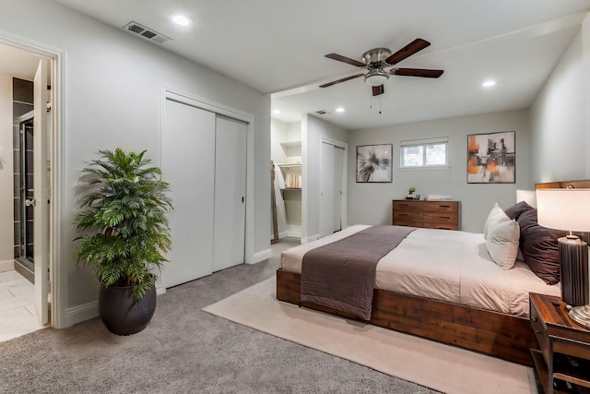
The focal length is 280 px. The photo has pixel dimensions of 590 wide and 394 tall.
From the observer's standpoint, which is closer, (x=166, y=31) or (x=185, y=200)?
(x=166, y=31)

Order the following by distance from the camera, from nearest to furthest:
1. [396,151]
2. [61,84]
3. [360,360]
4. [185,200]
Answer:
[360,360] < [61,84] < [185,200] < [396,151]

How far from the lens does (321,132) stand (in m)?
5.89

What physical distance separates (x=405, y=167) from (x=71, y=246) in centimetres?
591

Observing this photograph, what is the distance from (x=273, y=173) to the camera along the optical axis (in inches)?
227

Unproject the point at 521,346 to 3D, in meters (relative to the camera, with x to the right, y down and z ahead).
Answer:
(1.44, 0.95, 1.76)

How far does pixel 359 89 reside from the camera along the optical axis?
13.4 ft

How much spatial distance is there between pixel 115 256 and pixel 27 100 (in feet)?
10.9

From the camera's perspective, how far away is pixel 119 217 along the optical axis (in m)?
2.00

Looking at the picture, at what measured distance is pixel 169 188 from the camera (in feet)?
9.55

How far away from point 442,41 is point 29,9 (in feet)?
11.4

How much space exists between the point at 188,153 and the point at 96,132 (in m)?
0.96

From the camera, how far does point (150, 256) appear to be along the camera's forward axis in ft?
7.13

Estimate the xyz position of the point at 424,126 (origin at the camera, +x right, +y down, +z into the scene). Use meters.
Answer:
(2.78, -1.50, 5.95)

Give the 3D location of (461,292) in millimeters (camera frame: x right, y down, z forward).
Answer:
(1168, 673, 1946)

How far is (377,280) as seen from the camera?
7.32ft

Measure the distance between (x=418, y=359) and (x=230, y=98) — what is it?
3491 mm

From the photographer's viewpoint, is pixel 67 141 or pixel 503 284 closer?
pixel 503 284

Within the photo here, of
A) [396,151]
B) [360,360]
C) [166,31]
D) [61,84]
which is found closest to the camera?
[360,360]

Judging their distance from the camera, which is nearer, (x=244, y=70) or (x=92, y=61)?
(x=92, y=61)

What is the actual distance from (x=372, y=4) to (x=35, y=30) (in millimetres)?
2585

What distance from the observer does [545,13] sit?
7.45ft

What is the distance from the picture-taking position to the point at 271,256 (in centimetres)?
448
